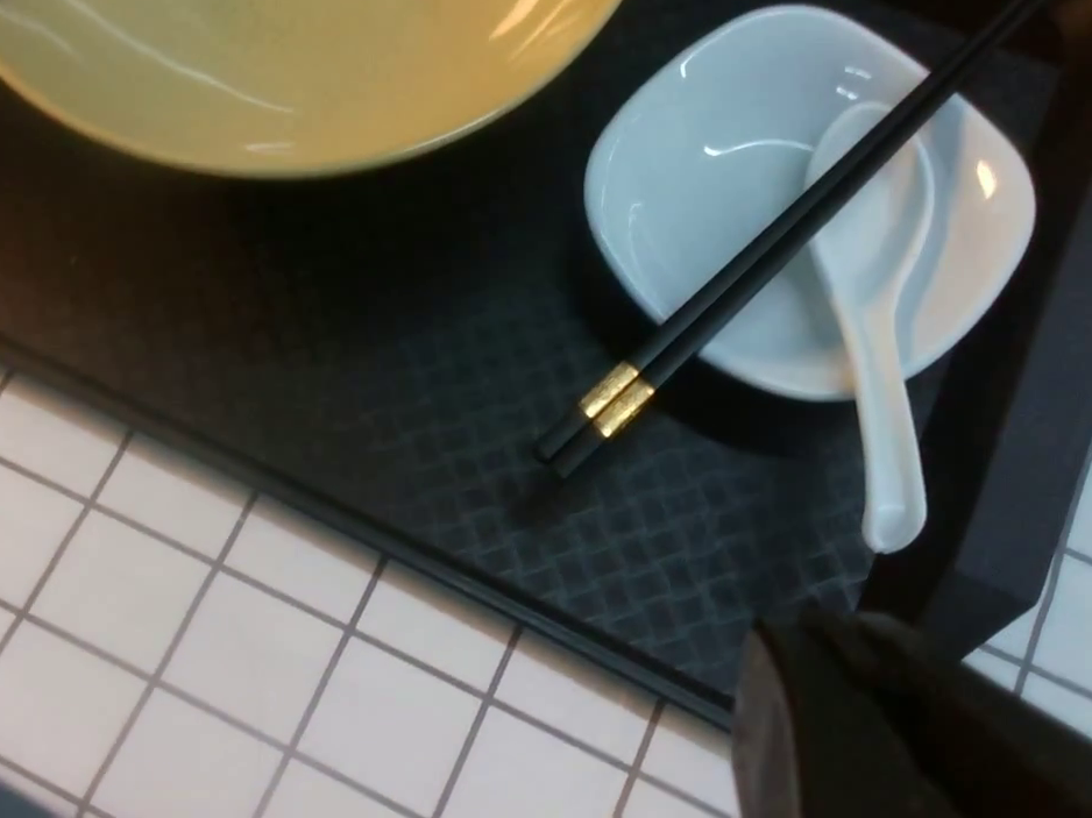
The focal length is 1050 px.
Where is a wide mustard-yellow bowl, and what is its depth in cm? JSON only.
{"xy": [298, 73], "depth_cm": 36.7}
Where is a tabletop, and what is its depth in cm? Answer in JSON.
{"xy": [19, 538], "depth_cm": 34.7}
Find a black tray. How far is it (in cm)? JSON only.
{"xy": [252, 329], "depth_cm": 36.5}
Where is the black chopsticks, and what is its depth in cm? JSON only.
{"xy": [775, 247], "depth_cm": 33.1}
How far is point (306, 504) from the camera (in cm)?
33.7
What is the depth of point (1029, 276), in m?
0.34
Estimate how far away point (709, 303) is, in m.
0.33
